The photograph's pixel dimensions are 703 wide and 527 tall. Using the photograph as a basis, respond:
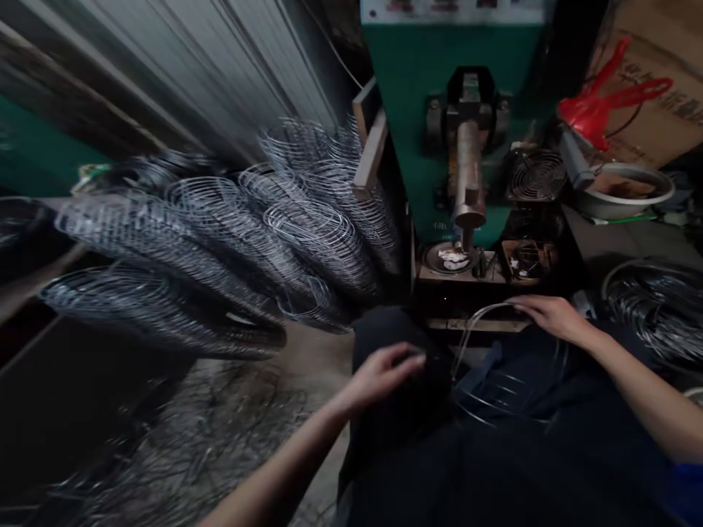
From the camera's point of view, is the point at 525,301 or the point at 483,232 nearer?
the point at 525,301

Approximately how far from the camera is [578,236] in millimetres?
583

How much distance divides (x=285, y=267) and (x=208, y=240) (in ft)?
0.72

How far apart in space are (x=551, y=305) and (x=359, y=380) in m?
0.31

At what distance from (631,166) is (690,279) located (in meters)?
0.56

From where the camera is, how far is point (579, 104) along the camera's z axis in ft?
1.14

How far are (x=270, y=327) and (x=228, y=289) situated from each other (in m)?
0.37

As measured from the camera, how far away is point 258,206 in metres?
0.76

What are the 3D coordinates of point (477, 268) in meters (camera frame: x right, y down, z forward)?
(0.478, 0.025, 0.810)

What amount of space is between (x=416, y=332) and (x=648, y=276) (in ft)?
2.17

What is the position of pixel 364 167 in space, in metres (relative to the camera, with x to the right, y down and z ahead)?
(0.024, -0.227, 0.438)

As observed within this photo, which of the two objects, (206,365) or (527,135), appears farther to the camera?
(206,365)

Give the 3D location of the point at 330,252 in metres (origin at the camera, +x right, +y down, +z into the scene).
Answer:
(-0.047, -0.041, 0.693)

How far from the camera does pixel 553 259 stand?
2.159 feet

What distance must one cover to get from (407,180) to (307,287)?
610 mm

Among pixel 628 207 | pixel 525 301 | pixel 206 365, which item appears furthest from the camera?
pixel 206 365

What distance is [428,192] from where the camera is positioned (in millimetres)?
646

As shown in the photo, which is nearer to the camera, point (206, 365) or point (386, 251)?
point (386, 251)

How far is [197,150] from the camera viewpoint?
5.052 ft

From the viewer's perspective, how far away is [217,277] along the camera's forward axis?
3.138ft

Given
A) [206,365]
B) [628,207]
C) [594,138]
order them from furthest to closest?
[206,365], [628,207], [594,138]

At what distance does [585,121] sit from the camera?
0.35 metres

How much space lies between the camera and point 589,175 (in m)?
0.24
